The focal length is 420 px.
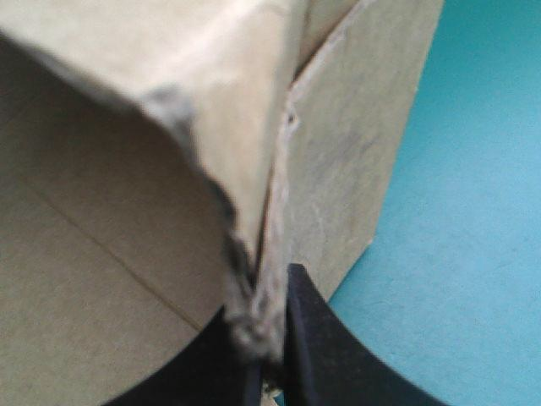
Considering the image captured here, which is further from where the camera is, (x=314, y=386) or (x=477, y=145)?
(x=477, y=145)

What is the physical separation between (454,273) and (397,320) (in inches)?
1.71

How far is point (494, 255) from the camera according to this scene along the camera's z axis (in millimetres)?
244

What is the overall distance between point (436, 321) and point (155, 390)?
0.21 metres

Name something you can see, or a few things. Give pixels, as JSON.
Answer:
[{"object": "doubled board", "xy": [338, 144]}]

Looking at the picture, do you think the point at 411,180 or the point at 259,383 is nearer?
the point at 259,383

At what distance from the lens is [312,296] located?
0.10 metres

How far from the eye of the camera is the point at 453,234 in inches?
9.88

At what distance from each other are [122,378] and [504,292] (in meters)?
0.21

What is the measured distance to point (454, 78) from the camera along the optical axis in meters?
0.30

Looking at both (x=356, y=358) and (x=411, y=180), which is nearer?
(x=356, y=358)

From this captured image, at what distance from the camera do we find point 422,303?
0.24m

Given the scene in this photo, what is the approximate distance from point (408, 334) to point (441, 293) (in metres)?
0.03

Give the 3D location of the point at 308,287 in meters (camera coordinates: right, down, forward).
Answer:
(0.009, 0.025, 0.103)

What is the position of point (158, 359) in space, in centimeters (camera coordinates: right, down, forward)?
(-6.1, 9.6, 23.0)

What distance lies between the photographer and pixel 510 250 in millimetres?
244

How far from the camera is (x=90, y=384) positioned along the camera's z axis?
22.9 cm

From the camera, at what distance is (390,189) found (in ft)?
0.88
